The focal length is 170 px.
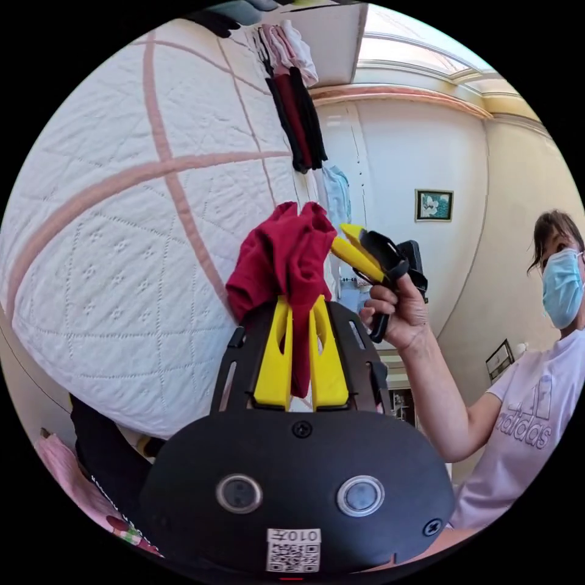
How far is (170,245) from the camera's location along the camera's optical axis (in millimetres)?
97

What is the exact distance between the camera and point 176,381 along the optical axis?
10.1cm

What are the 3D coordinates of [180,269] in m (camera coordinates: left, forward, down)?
(0.083, 0.108, -0.021)

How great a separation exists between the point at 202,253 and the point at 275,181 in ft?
0.767

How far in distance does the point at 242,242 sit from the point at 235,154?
11.3 cm

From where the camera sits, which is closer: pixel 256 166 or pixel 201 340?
pixel 201 340

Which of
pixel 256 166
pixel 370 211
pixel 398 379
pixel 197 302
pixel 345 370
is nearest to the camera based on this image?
pixel 345 370

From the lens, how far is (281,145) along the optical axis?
0.301 meters

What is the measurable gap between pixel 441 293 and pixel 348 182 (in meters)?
2.517

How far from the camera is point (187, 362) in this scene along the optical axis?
0.369 feet

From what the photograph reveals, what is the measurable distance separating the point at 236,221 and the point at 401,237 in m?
2.568

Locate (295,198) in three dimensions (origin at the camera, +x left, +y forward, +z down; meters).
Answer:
(-0.003, 0.390, -0.254)

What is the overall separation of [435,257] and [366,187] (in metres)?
1.528

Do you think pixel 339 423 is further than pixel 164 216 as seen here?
No

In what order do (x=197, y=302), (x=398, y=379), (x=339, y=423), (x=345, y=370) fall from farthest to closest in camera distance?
(x=398, y=379)
(x=197, y=302)
(x=345, y=370)
(x=339, y=423)

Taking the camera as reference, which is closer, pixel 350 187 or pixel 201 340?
pixel 201 340

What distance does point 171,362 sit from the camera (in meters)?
0.099

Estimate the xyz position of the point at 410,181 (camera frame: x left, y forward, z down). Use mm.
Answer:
(-1435, 1510, -1438)

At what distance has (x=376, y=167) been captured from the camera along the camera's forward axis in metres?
1.526

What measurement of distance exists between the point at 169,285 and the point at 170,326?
0.028 metres

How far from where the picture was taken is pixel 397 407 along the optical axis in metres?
2.957

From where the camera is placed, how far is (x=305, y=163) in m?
0.386

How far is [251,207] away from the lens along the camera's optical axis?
19.4 cm
